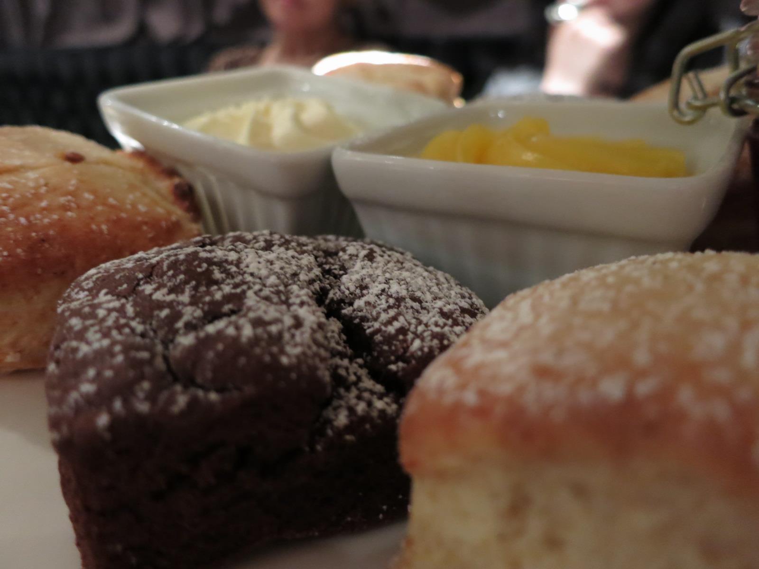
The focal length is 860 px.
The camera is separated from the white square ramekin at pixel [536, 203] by 151 millimeters.
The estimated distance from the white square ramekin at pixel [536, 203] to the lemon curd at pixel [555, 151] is 15 millimeters.
